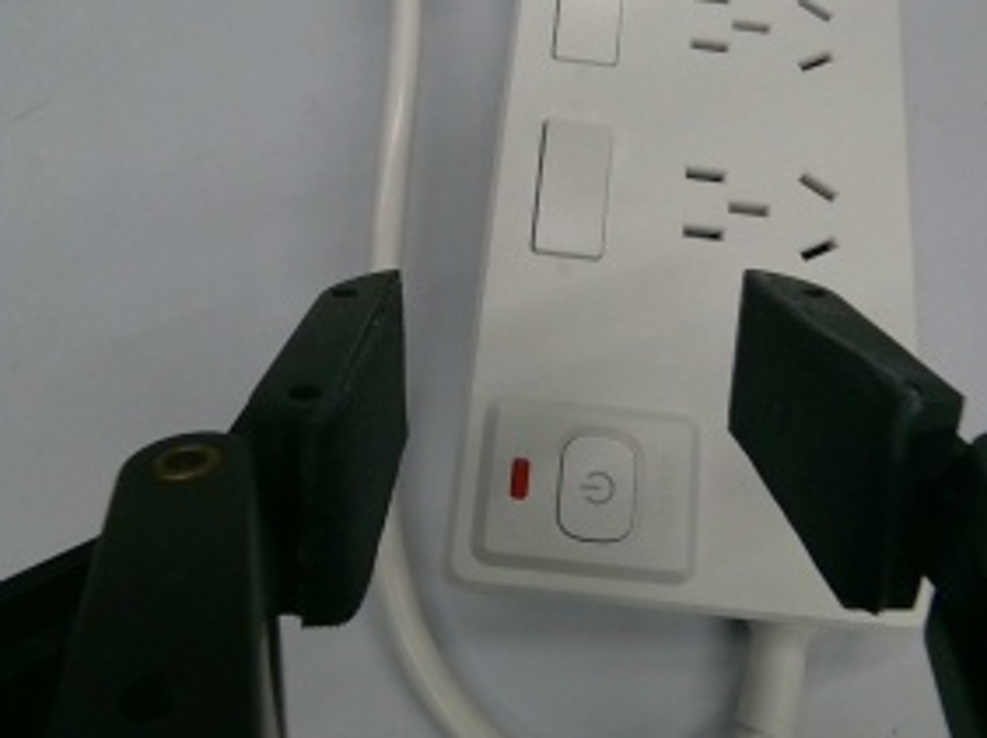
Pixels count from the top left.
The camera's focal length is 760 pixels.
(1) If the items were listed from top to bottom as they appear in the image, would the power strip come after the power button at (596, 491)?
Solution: no
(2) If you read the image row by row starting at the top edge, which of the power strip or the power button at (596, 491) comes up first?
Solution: the power strip
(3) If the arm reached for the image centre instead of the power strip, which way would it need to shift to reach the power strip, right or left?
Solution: right
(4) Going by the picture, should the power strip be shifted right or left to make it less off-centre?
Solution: left
